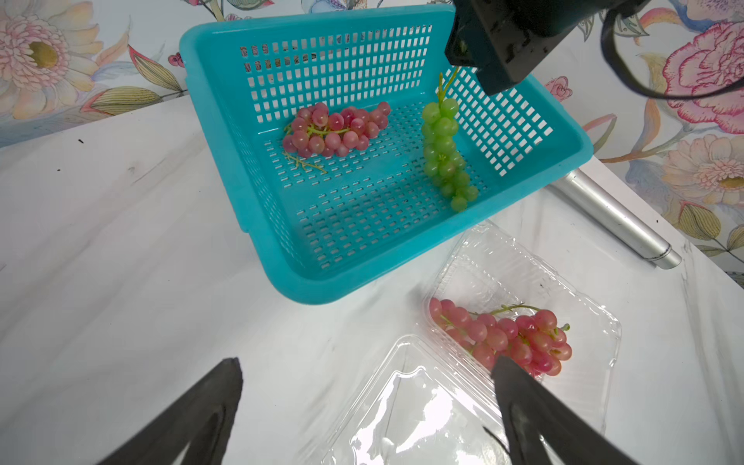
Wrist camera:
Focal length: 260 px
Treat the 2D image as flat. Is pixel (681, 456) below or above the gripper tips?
In the 2D image, pixel (681, 456) is below the gripper tips.
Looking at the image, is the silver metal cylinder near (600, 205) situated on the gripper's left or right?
I'm going with right.
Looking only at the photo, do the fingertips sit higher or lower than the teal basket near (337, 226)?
The fingertips are lower in the photo.
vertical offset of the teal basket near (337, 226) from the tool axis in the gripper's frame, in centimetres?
It's 4.2 centimetres down.
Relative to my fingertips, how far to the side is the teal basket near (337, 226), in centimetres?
Something like 3.5 centimetres to the left.
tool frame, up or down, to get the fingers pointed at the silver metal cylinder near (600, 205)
Go down.
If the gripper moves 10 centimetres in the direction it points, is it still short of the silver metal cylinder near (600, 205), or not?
yes
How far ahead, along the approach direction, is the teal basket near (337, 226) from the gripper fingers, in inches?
I'd say 7.7 inches.
